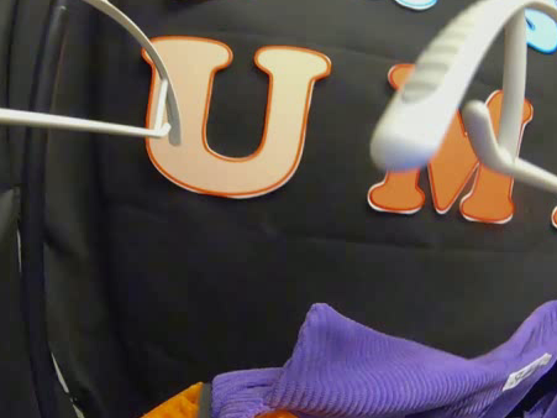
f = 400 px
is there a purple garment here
yes
